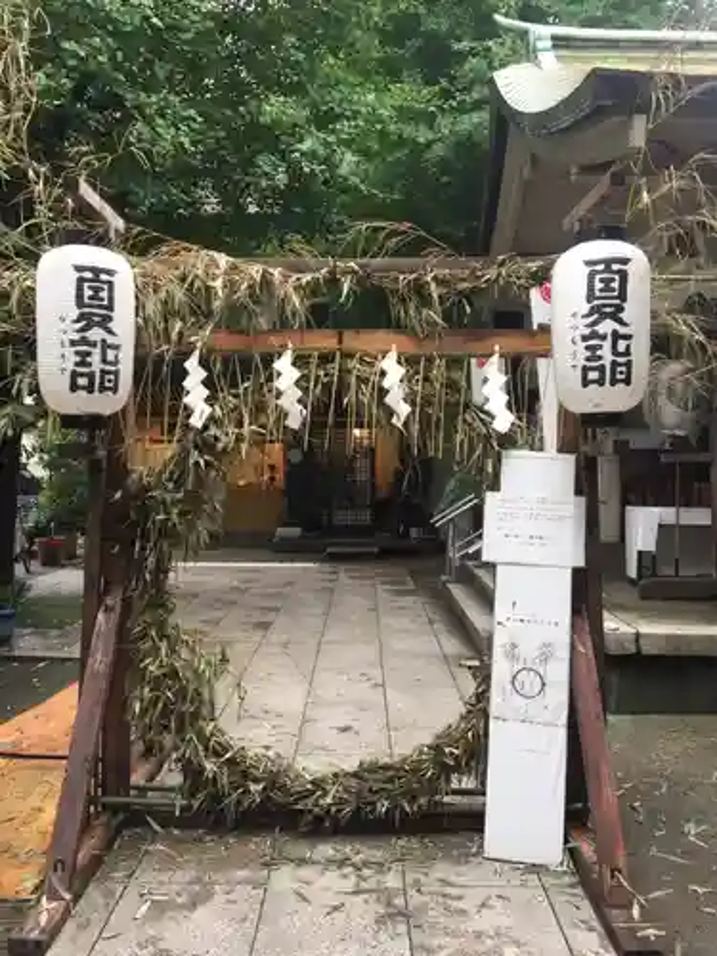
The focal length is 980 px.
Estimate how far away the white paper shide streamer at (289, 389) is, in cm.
460.9
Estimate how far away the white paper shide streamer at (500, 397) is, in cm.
455.9
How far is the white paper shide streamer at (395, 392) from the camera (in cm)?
462.5
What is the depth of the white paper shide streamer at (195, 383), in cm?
457.4
